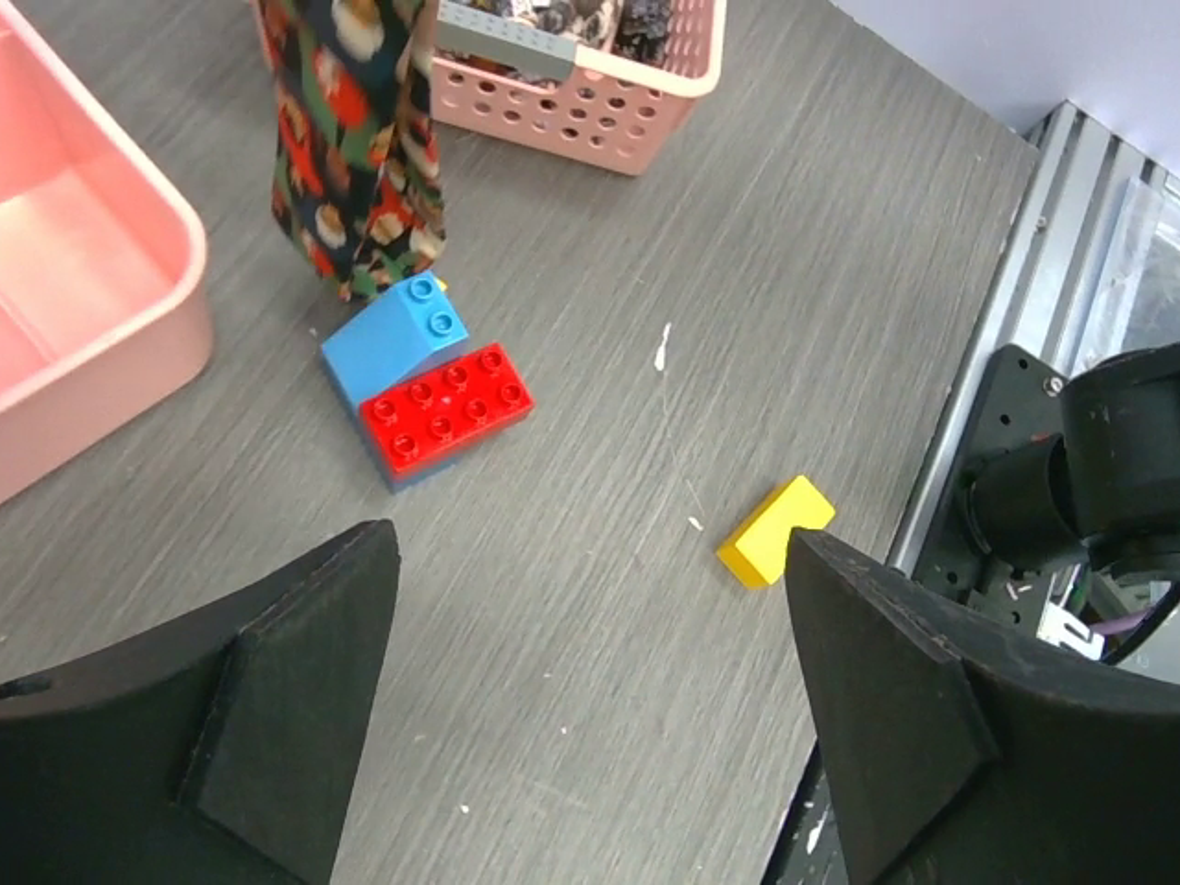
Input: what's the camera-frame offset from the pink basket near (19, 323) to the blue block near (404, 336) (left/right, up/down, forward/back)?
a) 15.7 cm left / 0.6 cm down / 0.6 cm back b) 15.7 cm right / 0.6 cm down / 0.6 cm back
Output: b
Input: Does the blue block near (404, 336) have a width smaller than 2 cm?
a) Yes b) No
Output: b
Input: What camera-frame translation would place the red block near (463, 401) exactly where the pink basket near (19, 323) is (left/right, up/down, forward/back)?
a) 17.8 cm left / 3.1 cm up / 0.7 cm back b) 17.8 cm right / 3.1 cm up / 0.7 cm back c) 17.8 cm left / 3.1 cm down / 0.7 cm back d) 17.8 cm right / 3.1 cm down / 0.7 cm back
Output: a
Input: Is the measured width of the red block near (463, 401) above 7 cm?
a) No b) Yes
Output: a
